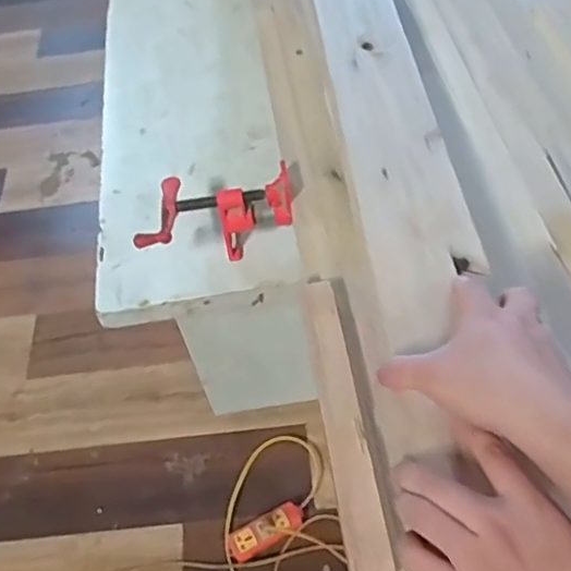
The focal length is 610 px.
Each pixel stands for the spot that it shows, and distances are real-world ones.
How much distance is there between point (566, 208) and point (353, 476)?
38.2 centimetres

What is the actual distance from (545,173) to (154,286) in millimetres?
474

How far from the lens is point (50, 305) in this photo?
160.4cm

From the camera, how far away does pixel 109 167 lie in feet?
2.84

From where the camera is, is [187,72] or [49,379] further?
[49,379]

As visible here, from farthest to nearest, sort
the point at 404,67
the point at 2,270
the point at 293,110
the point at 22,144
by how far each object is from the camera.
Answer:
the point at 22,144
the point at 2,270
the point at 293,110
the point at 404,67

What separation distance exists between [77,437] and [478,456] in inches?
48.02

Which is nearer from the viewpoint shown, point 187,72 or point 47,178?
point 187,72

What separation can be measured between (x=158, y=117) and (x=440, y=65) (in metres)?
0.41

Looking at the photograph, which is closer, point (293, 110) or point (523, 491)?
point (523, 491)

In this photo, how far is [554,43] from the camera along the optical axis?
81.6cm

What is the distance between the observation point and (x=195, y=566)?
124.1 cm

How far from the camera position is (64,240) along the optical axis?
179.3 cm

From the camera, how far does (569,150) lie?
70.9 cm

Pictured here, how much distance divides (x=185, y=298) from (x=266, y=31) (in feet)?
1.37

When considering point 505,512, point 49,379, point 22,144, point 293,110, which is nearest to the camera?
point 505,512

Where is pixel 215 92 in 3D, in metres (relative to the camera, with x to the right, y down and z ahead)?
(-0.108, -0.297, 0.939)

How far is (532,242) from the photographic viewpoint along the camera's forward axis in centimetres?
64.2

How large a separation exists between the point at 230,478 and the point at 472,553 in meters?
1.05

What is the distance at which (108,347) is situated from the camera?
153.3cm

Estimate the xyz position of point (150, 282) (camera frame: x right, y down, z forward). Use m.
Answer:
(-0.167, -0.003, 0.753)

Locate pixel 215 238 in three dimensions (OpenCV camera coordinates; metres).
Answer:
(-0.090, -0.061, 0.780)

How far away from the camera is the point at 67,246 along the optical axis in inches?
70.27
